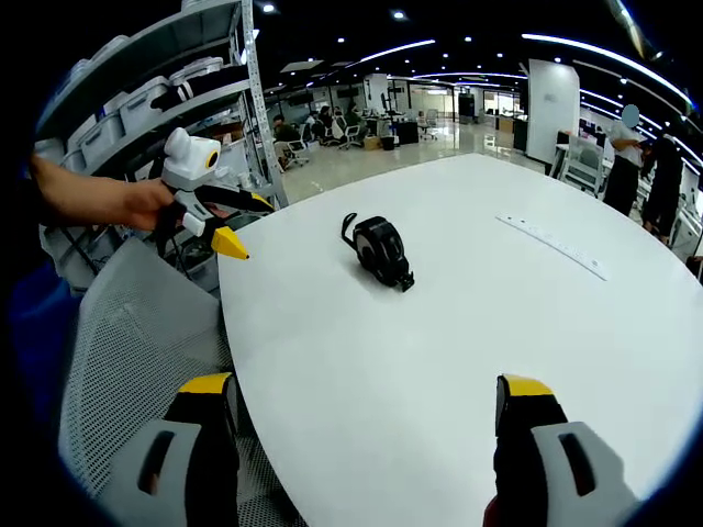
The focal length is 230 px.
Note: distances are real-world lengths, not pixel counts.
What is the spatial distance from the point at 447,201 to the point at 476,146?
16.075 feet

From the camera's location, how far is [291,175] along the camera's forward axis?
3.850 meters

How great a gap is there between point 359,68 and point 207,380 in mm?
7132

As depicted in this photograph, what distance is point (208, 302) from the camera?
34.1 cm

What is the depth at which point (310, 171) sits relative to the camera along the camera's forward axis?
12.387ft

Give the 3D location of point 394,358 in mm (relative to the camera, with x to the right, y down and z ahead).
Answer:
(39, 101, 249)

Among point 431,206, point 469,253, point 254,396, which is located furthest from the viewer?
point 431,206

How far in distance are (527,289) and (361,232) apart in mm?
268

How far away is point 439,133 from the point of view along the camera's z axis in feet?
16.046

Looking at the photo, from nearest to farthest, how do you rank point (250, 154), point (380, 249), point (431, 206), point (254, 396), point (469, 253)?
1. point (254, 396)
2. point (380, 249)
3. point (469, 253)
4. point (431, 206)
5. point (250, 154)

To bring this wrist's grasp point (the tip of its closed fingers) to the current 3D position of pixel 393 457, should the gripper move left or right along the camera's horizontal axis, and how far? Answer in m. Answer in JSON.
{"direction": "right", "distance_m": 0.027}

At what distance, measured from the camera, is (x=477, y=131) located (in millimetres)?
4824

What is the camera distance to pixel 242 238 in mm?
533

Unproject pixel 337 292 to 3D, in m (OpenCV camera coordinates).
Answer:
(-0.033, 0.034, 0.343)

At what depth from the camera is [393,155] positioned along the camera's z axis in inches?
154.02

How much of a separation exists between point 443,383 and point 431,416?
3.9 cm

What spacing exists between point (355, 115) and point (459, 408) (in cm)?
588.2

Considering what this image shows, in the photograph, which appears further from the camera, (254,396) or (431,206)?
(431,206)

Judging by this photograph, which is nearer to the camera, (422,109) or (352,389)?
(352,389)

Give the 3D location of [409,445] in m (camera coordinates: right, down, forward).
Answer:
(0.046, 0.165, 0.171)

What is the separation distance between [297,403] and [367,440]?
86mm

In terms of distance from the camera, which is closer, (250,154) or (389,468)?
(389,468)

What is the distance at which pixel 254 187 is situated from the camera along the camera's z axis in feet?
3.433

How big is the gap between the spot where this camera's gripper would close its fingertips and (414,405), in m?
0.119

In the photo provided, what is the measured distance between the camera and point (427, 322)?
11.04 inches

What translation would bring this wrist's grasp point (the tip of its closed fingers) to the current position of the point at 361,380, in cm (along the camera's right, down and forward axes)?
(-0.2, 5.8, 10.7)

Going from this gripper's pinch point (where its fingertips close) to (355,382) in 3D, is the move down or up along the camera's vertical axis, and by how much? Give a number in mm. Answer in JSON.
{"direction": "down", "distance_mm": 61}
